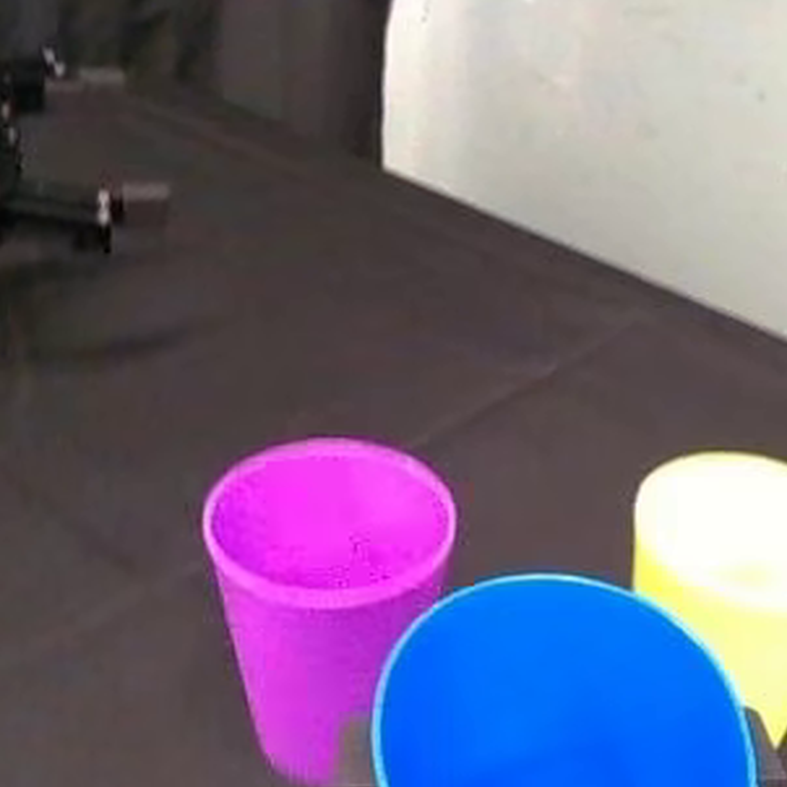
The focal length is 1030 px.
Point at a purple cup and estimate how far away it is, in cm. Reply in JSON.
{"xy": [327, 603], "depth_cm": 23.6}
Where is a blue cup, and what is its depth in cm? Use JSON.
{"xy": [553, 764], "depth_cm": 18.6}
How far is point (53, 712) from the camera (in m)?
0.302
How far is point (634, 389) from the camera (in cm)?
48.6
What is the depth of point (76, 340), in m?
0.481
